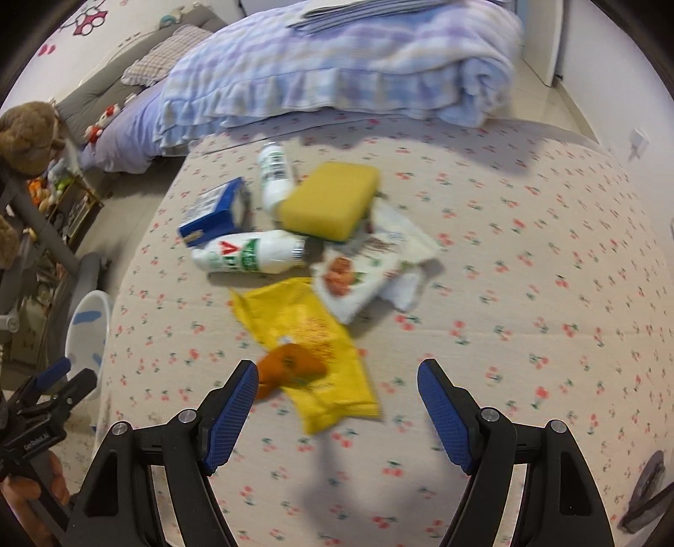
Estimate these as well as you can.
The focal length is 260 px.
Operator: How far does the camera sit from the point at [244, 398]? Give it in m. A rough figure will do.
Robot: 0.09 m, roughly.
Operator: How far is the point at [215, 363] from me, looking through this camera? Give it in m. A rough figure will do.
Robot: 0.21 m or so.
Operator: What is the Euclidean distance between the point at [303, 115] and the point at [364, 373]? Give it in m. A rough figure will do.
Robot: Roughly 0.34 m in a straight line.
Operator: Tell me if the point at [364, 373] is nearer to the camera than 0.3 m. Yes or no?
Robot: yes
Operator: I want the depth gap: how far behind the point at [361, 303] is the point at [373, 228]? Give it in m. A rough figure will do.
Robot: Estimated 0.04 m.
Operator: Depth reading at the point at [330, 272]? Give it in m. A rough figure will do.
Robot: 0.19 m, roughly.
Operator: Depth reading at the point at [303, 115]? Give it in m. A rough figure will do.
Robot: 0.30 m from the camera.
